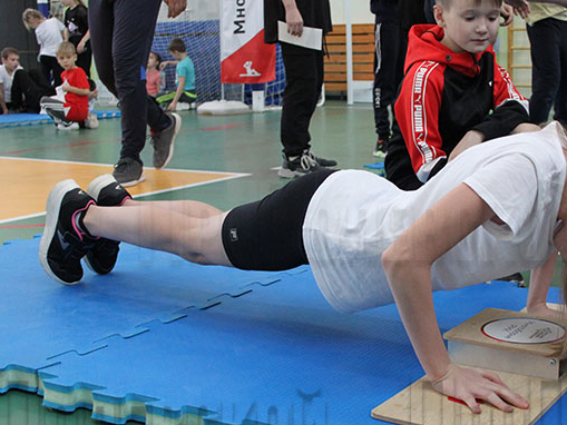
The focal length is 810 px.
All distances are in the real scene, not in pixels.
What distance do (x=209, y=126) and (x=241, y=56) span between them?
58.4 inches

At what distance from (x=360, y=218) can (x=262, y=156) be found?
3642 mm

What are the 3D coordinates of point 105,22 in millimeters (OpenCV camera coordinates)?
(-847, -910, 3995)

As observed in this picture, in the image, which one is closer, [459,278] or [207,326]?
[459,278]

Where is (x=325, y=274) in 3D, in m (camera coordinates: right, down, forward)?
(0.09, 0.13, 1.69)

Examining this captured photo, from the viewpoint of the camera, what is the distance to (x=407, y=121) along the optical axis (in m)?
2.31

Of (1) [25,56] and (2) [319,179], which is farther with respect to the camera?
(1) [25,56]

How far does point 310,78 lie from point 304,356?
277 centimetres

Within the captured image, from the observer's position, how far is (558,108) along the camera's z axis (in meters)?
4.78

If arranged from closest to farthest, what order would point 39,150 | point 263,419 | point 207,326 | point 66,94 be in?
point 263,419 → point 207,326 → point 39,150 → point 66,94

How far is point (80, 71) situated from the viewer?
7.39 meters

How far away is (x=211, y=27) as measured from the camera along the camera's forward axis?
971cm

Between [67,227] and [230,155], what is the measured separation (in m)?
3.22

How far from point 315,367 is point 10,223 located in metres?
2.09

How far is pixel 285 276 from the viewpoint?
7.58ft

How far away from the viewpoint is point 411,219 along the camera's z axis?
1.58 metres

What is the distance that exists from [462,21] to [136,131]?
2.15m

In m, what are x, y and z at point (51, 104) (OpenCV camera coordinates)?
(-2.12, -1.00, 7.71)

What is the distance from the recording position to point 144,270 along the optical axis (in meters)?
2.40

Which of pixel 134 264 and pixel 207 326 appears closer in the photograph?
pixel 207 326

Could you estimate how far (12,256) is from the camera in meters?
2.58

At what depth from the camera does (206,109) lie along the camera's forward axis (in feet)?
29.9

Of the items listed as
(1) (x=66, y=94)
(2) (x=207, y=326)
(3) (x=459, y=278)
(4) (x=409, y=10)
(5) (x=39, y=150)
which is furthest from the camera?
(1) (x=66, y=94)
